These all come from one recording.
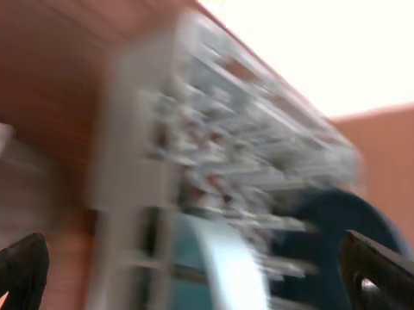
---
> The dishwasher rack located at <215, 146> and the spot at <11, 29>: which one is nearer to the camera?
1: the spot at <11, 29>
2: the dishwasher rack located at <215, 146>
1
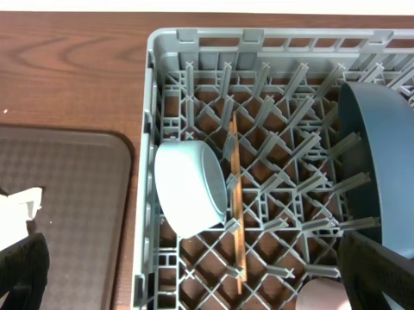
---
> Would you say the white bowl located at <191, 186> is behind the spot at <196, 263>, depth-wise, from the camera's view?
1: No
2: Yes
1
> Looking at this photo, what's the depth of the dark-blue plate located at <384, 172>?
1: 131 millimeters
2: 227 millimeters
2
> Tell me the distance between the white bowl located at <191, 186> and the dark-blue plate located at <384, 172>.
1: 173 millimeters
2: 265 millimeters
1
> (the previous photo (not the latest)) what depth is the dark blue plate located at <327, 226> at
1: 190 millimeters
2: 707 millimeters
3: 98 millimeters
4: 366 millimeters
4
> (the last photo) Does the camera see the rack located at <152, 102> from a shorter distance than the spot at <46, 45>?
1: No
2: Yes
2
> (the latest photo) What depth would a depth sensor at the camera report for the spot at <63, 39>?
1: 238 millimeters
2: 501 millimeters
2
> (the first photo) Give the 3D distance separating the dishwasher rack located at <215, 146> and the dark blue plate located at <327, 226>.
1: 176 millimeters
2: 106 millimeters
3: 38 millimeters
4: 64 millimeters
1
